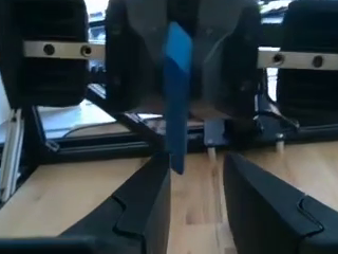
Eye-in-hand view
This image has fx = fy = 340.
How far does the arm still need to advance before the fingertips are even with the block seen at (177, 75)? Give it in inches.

Roughly 1 inch.

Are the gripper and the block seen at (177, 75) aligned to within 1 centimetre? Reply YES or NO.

NO.

